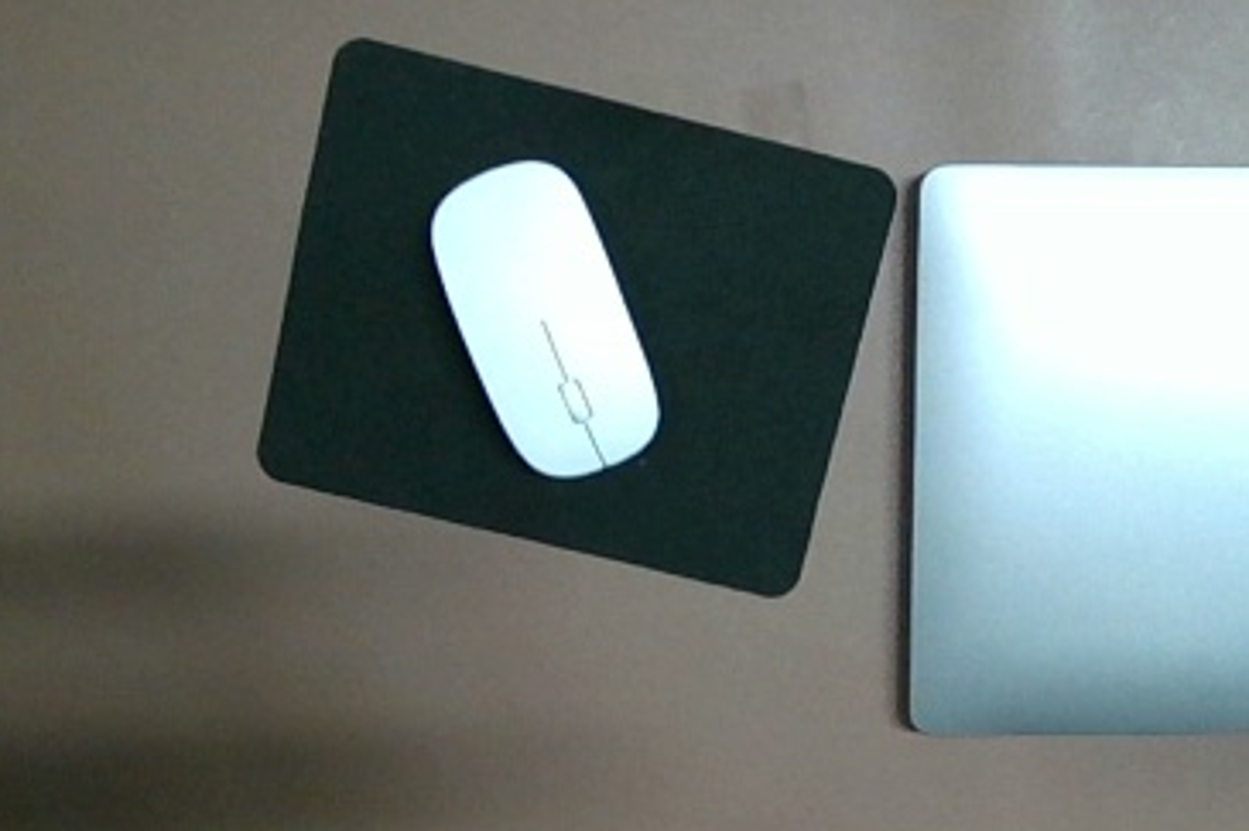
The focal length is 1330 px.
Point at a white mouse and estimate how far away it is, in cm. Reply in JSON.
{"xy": [532, 288], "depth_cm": 46.2}
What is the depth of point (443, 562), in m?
0.50
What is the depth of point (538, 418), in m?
0.47
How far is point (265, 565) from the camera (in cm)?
49.7
